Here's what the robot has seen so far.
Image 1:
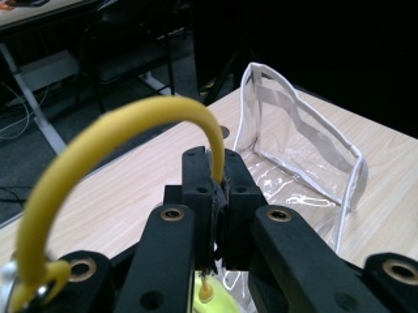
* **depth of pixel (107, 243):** 43.3 centimeters
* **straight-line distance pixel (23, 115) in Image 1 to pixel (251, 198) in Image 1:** 213.0 centimeters
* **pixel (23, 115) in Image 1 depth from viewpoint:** 178.5 centimeters
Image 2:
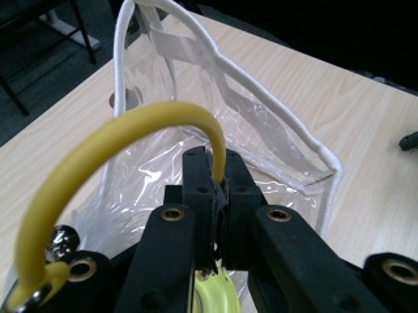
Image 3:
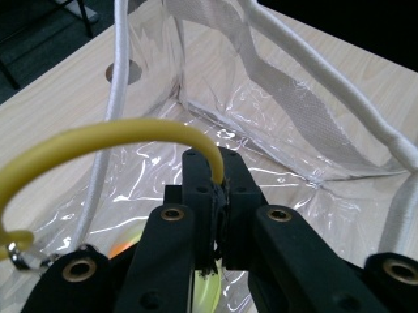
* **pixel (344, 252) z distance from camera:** 28.5 centimeters
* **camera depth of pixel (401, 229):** 11.1 centimeters
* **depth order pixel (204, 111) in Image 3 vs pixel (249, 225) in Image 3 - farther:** pixel (204, 111) in Image 3
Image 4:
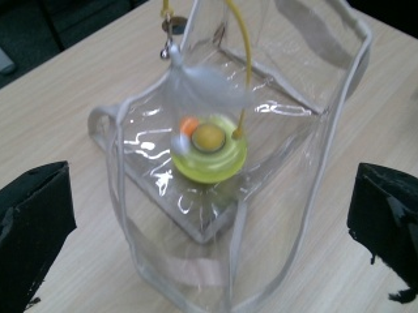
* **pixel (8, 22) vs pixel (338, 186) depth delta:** 103.0 centimeters
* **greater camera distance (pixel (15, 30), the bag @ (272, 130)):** pixel (15, 30)
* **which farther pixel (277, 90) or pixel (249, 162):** pixel (277, 90)
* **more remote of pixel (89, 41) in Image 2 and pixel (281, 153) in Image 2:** pixel (89, 41) in Image 2
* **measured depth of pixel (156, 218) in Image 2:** 7.2 centimeters
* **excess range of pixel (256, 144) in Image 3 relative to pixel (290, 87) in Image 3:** 15.2 centimeters
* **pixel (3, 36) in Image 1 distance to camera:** 94.7 centimeters
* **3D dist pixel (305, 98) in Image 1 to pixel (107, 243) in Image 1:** 53.7 centimeters
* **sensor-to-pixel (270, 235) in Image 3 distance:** 6.8 centimeters
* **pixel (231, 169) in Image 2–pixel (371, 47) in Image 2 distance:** 102.3 centimeters
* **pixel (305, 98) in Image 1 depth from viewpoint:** 69.0 centimeters
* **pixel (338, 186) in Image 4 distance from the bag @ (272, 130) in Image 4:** 10.5 centimeters
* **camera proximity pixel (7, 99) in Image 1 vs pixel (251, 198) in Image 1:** pixel (251, 198) in Image 1
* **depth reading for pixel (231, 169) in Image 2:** 9.8 centimeters
